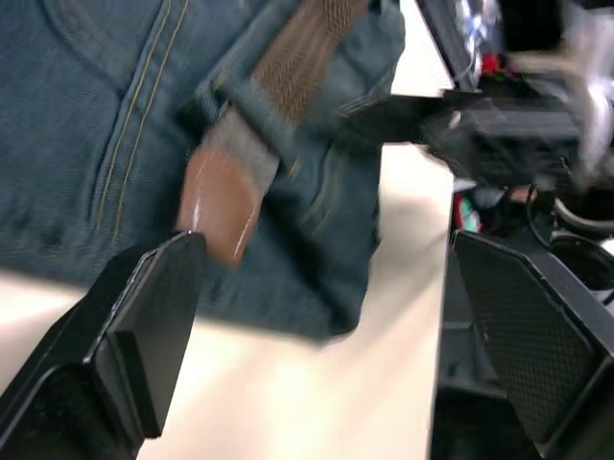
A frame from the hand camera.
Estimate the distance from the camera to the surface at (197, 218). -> Approximately 4.7 in
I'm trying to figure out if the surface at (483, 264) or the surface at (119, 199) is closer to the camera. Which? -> The surface at (483, 264)
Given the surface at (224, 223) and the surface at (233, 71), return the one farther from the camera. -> The surface at (233, 71)
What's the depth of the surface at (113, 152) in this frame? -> Approximately 4.9 in
